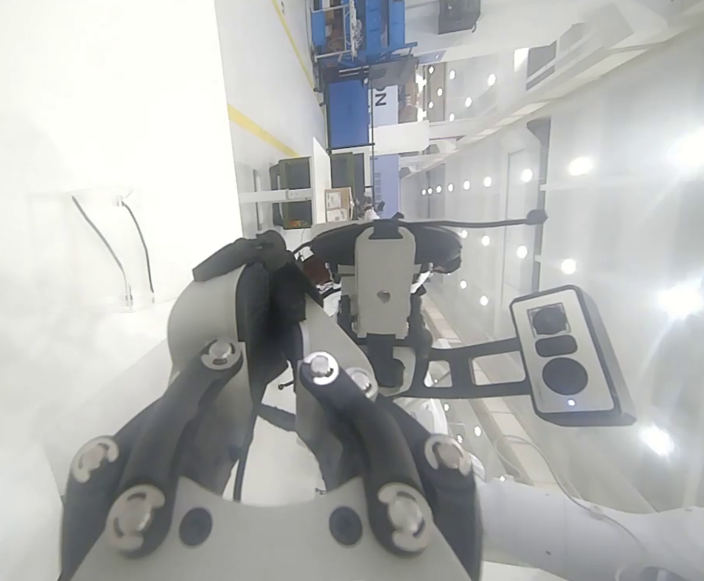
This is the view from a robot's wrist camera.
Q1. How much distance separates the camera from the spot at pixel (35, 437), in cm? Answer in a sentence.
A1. The distance between the lens and the spot at pixel (35, 437) is 18.6 centimetres.

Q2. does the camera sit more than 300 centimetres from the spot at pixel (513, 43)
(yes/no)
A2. yes

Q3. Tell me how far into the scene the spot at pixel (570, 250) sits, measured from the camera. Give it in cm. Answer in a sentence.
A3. The range from the camera to the spot at pixel (570, 250) is 552.6 centimetres.

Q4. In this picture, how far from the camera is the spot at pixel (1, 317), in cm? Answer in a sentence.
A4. From the viewpoint of this photo, the spot at pixel (1, 317) is 16.5 centimetres away.

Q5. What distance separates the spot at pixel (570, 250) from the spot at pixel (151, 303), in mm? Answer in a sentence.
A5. The vector from the spot at pixel (570, 250) to the spot at pixel (151, 303) has a length of 6076 millimetres.

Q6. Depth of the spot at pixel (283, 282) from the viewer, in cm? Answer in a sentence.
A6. The z-distance from the camera to the spot at pixel (283, 282) is 12.0 centimetres.

